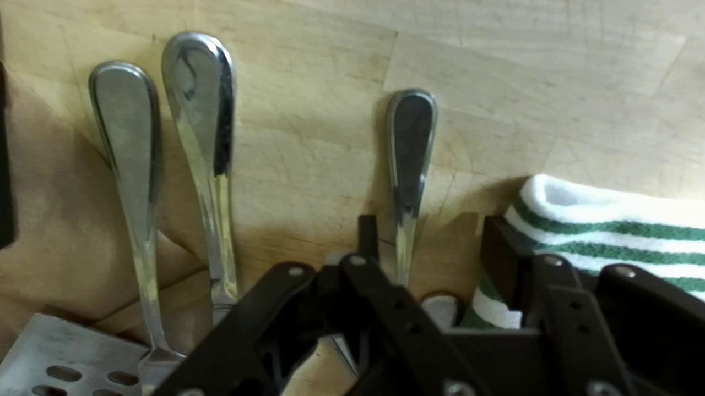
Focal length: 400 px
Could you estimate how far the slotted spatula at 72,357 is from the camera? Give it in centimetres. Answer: 19
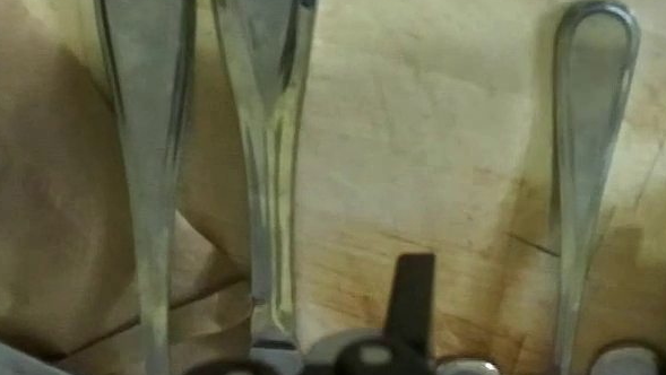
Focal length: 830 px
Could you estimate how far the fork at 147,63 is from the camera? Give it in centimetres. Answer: 21
